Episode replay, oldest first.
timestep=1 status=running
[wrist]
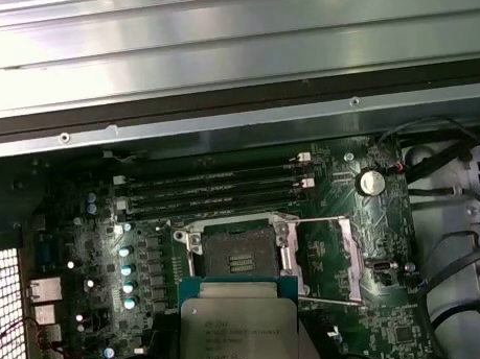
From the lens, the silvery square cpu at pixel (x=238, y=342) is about 15cm away.
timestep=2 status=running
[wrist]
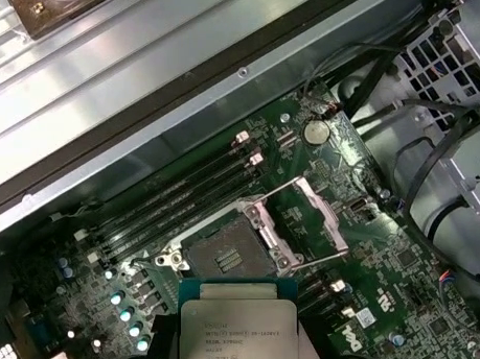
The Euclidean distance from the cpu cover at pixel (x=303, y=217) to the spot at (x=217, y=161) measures 8cm.
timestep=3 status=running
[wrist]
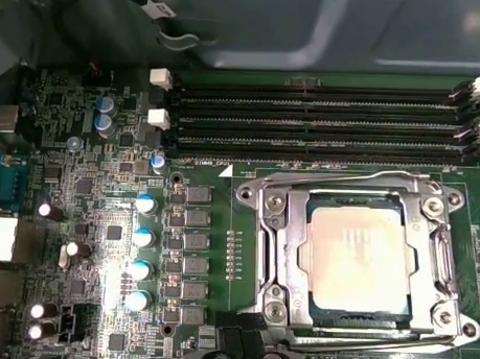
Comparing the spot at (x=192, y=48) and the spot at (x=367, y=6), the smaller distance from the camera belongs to the spot at (x=367, y=6).
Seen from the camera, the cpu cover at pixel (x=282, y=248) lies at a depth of 18cm.
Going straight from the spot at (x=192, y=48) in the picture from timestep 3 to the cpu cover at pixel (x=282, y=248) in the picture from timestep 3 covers 10cm.
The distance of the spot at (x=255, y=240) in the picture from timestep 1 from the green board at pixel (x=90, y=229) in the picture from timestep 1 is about 14cm.
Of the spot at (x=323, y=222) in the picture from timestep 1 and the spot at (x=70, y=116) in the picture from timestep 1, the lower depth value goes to the spot at (x=70, y=116) in the picture from timestep 1.
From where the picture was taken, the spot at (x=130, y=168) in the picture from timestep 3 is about 19cm away.
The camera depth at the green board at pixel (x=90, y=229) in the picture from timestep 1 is 33cm.
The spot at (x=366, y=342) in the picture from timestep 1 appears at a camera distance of 34cm.
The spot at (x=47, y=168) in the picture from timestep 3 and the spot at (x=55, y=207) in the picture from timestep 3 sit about 2cm from each other.
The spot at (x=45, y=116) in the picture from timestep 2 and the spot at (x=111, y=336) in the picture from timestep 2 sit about 20cm from each other.
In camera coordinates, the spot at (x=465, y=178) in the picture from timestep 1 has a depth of 37cm.
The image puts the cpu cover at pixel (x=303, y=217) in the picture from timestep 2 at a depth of 34cm.
